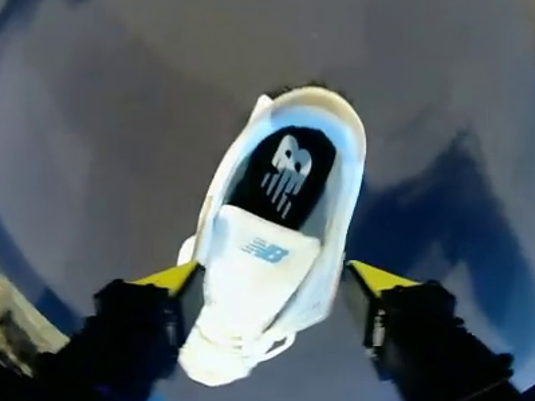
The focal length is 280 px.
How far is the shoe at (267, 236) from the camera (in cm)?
16.9
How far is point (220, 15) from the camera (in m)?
0.241
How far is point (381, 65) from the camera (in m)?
0.245
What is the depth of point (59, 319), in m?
0.265
